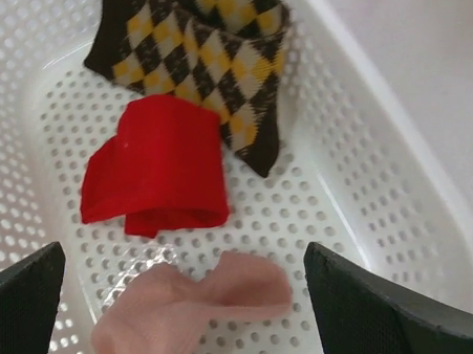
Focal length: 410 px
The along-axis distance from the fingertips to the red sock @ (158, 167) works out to 0.092 m.
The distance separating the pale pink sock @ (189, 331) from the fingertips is 0.099 m.
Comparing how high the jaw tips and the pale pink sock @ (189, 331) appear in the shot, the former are higher.
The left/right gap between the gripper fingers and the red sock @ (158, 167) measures 0.014 m to the left.
